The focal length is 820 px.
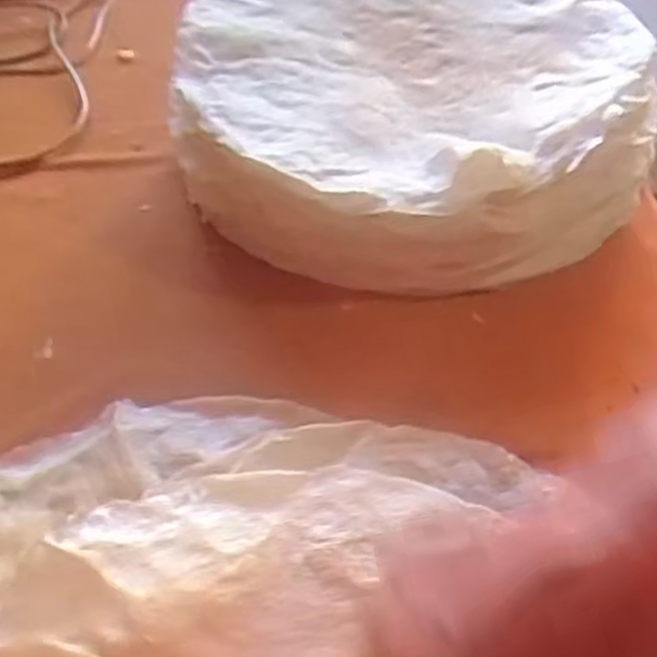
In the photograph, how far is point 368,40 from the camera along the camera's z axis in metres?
0.726

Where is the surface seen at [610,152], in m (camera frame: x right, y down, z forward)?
(0.196, -0.123, 0.569)

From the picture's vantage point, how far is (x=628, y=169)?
0.604 meters

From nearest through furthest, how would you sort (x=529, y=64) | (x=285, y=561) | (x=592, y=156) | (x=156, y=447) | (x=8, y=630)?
1. (x=8, y=630)
2. (x=285, y=561)
3. (x=156, y=447)
4. (x=592, y=156)
5. (x=529, y=64)

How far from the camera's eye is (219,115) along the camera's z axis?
2.017 ft

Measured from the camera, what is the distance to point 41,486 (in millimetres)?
493

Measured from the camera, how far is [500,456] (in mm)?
482

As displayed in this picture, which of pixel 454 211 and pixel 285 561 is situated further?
pixel 454 211

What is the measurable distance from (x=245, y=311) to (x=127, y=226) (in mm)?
176

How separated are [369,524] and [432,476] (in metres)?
0.049

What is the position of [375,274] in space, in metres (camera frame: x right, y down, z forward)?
(0.034, -0.038, 0.589)

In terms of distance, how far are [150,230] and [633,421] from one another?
0.509m

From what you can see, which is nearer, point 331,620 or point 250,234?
point 331,620

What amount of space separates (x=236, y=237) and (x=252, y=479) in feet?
0.751

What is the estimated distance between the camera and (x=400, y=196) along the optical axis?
1.807ft

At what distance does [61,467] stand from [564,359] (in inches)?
12.73

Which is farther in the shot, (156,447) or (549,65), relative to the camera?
(549,65)

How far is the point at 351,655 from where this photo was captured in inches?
15.93

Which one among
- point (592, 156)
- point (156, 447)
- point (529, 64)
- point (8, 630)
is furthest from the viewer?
point (529, 64)

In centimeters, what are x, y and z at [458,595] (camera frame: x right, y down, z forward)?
(3.7, 7.6, 22.8)

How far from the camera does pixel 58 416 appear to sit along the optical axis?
0.557 m

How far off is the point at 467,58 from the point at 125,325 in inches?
14.13

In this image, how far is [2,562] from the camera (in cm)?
45.5
